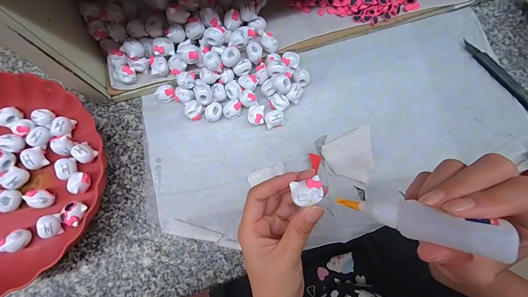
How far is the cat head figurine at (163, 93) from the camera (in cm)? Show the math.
Endpoints: (154, 93), (174, 93)
Physical size: about 2.7 cm
Apparent size = 174 - 154 = 20 px
Focal length: about 240 px
Depth = focal length * physical size / apparent size = 240 * 2.7 / 20 = 32.4 cm
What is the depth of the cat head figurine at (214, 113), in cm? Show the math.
Endpoints: (213, 102), (213, 122)
Physical size: about 2.7 cm
Apparent size = 122 - 102 = 20 px
Depth = focal length * physical size / apparent size = 240 * 2.7 / 20 = 32.4 cm
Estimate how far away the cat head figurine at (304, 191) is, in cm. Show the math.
Endpoints: (291, 197), (323, 188)
Physical size: about 2.6 cm
Apparent size = sqrt((323 - 291)^2 + (197 - 188)^2) = 33 px
Depth = focal length * physical size / apparent size = 240 * 2.6 / 33 = 18.9 cm
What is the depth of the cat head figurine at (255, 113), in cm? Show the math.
Endpoints: (256, 105), (256, 125)
Physical size: about 2.7 cm
Apparent size = 125 - 105 = 20 px
Depth = focal length * physical size / apparent size = 240 * 2.7 / 20 = 32.4 cm
